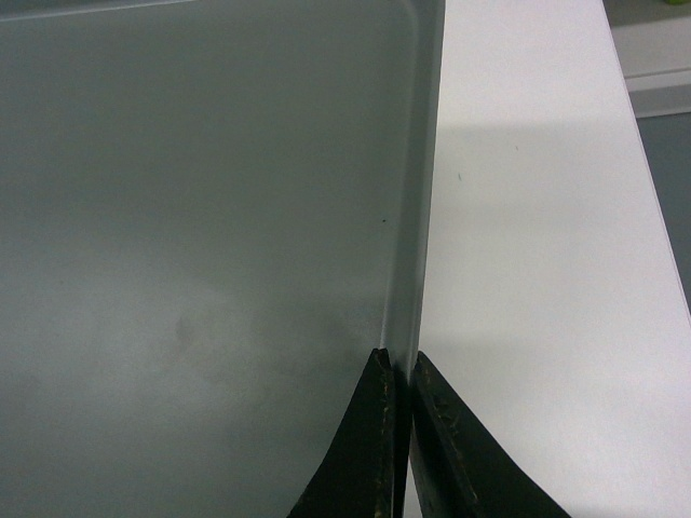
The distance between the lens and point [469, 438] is 0.07 metres.
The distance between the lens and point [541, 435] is 0.20 metres.
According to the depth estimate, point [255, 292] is 0.12 metres from the camera.
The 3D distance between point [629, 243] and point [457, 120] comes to 0.12 metres.
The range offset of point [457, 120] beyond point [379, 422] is 0.20 metres.
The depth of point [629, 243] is 0.22 metres.
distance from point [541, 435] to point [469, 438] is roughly 0.15 metres
